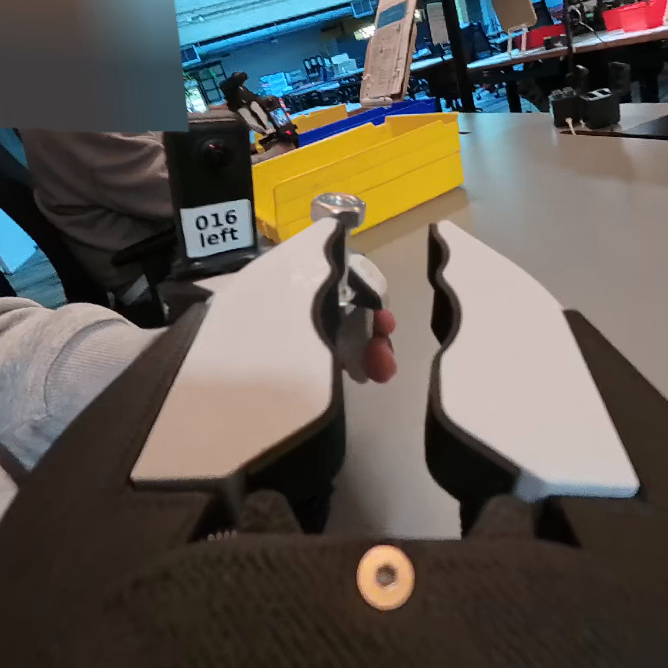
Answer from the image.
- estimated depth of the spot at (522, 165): 64.4 cm
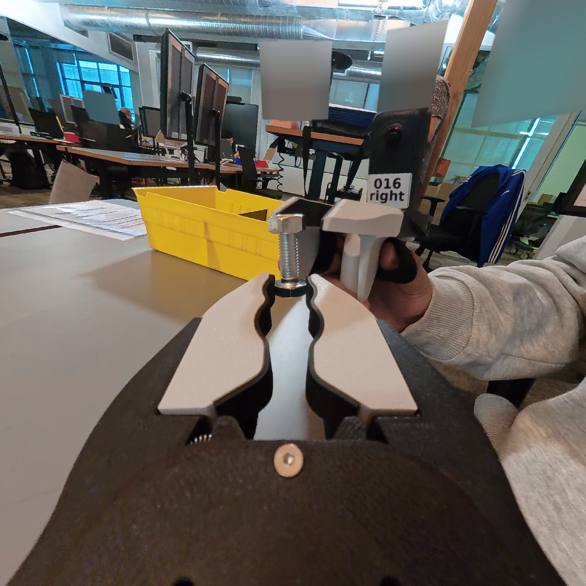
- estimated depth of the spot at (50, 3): 463.6 cm
